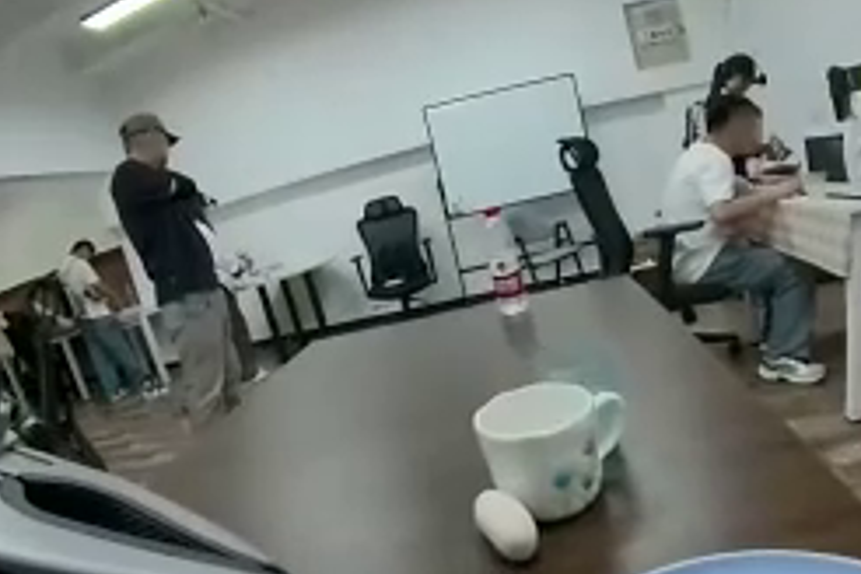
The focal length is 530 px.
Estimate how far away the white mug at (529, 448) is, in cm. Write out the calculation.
Actual size ≈ 9.9 cm
Edges: (481, 440), (605, 461)
Size in the image = sqrt((605 - 481)^2 + (461 - 440)^2) = 126 px
Distance = focal length * actual size / size in the image = 530 * 9.9 / 126 = 41.6 cm
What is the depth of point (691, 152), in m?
2.104
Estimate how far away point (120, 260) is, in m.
5.047
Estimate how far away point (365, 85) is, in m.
4.318
